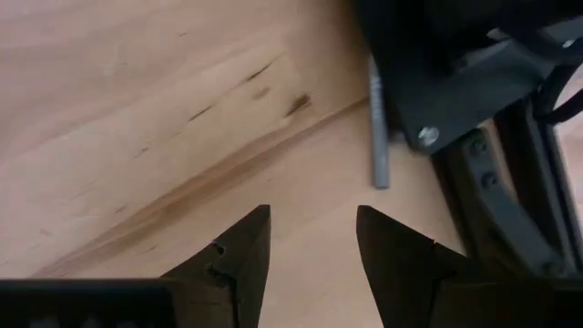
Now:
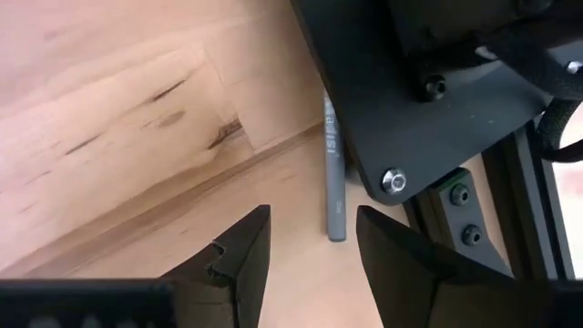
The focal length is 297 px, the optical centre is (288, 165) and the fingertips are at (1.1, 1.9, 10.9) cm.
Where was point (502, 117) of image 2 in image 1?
[510, 88]
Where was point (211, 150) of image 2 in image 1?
[288, 117]
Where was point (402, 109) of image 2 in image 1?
[432, 81]
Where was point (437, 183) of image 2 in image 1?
[461, 138]
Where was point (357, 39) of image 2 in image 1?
[399, 28]
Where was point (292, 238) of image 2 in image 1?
[344, 186]
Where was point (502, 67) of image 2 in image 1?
[507, 47]
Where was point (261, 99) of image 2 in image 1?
[327, 78]
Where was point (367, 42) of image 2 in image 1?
[406, 30]
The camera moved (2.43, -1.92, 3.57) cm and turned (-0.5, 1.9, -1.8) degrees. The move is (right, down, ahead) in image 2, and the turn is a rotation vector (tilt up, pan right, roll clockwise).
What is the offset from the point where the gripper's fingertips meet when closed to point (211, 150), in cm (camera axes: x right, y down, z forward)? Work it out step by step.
Same point in image 1: (288, 117)
Lens distortion: small
With the camera's turn undone = (288, 117) rotated by (0.5, -1.9, 1.8) degrees = (280, 114)
Disparity in x = 280 − 211 = 69 px
Pixels from centre = 280 − 288 = -8 px
Depth = (focal length × move right − pixels from centre × move ahead) / disparity = (297 × 2.43 − (-8) × 3.57) / 69 = (721.71 − (-28.56)) / 69 = 750.27 / 69 = 10.9 cm
Right of the camera = (x − centre x) × depth / focal length = (211 − 288) × 10.9 / 297 = -2.8 cm
Down from the camera = (y − centre y) × depth / focal length = (150 − 165) × 10.9 / 297 = -0.6 cm
Offset = (right, down, depth) − fingertips = (-2.8, -0.6, 10.9) − (1.1, 1.9, 10.9) = (-3.9, -2.5, 0.0) cm
Would the fingertips close on that exact spot? no
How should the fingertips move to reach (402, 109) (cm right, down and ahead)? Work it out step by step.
Same point in image 1: (432, 81)
Lens distortion: small
With the camera's turn undone = (432, 81) rotated by (0.5, -1.9, 1.8) degrees = (423, 84)
Disparity in y = 84 − 109 = -25 px
Pixels from centre = 84 − 165 = -81 px
Depth = (focal length × move down − pixels from centre × move ahead) / disparity = (297 × (-1.92) − (-81) × 3.57) / (-25) = (-570.24 − (-289.17)) / (-25) = -281.07 / (-25) = 11.2 cm
Right of the camera = (x − centre x) × depth / focal length = (402 − 288) × 11.2 / 297 = 4.3 cm
Down from the camera = (y − centre y) × depth / focal length = (109 − 165) × 11.2 / 297 = -2.1 cm
Offset = (right, down, depth) − fingertips = (4.3, -2.1, 11.2) − (1.1, 1.9, 10.9) = (3.2, -4.0, 0.3) cm
Would the fingertips close on that exact spot? no
